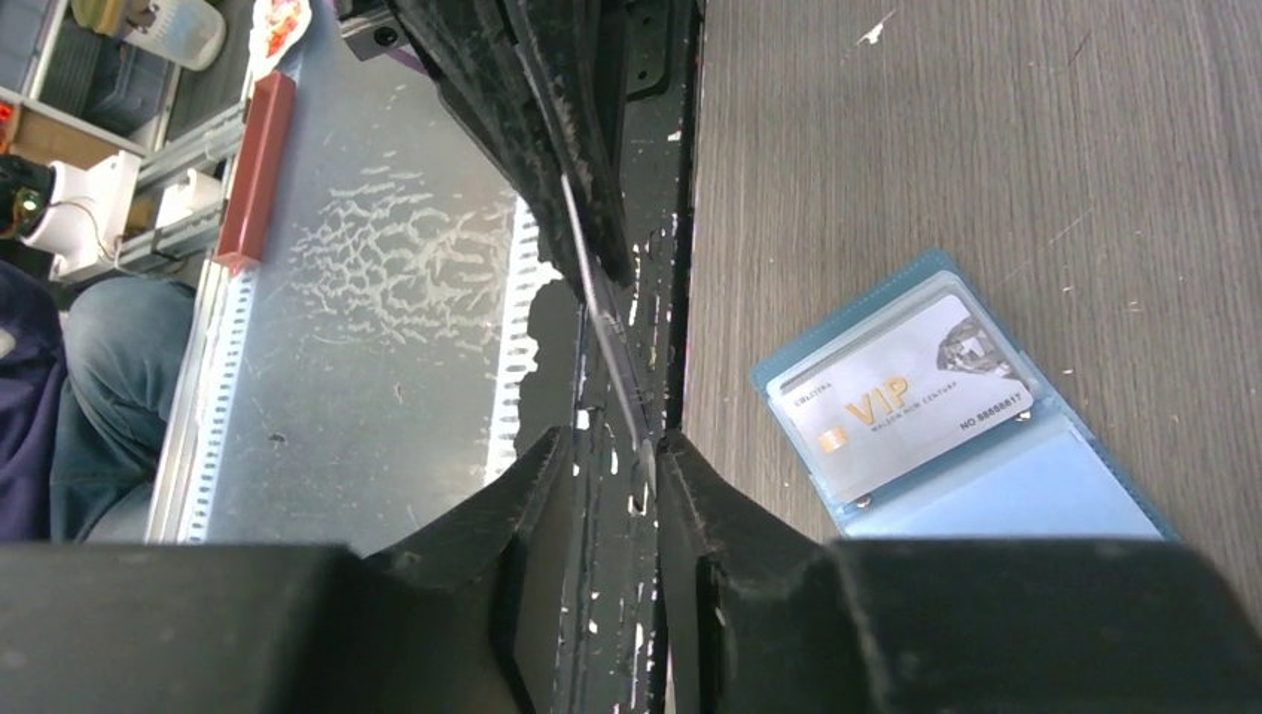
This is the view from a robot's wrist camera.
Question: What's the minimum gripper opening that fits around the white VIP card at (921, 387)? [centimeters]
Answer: About 5.4 cm

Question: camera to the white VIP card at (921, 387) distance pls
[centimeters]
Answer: About 26.6 cm

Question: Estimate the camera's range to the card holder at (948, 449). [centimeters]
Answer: About 26.2 cm

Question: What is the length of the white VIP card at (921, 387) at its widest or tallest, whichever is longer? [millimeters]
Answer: About 88 mm

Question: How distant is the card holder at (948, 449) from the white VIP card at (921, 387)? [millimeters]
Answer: About 27 mm

